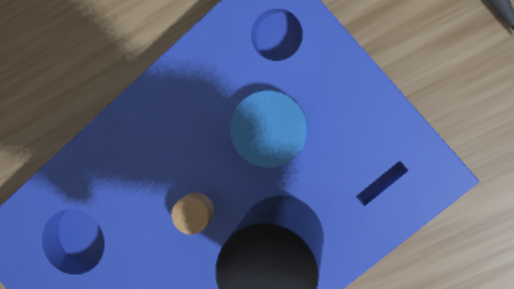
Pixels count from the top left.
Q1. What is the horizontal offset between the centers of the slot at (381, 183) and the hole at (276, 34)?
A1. 7.4 centimeters.

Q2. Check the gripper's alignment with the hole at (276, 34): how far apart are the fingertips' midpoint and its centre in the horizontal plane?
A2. 10.1 centimeters.

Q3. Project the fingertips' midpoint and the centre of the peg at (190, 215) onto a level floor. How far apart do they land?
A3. 5.2 centimeters.

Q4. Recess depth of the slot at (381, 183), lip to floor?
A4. 1.0 centimeters.

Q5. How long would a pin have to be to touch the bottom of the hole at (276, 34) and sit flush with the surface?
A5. 1.4 centimeters.

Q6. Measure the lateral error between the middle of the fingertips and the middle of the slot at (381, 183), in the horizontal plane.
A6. 5.2 centimeters.

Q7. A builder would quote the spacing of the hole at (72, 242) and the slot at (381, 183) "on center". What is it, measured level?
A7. 13.6 centimeters.

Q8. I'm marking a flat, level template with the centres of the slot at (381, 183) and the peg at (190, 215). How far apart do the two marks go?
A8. 7.8 centimeters.

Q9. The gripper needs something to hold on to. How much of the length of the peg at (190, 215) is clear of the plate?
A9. 1.1 centimeters.

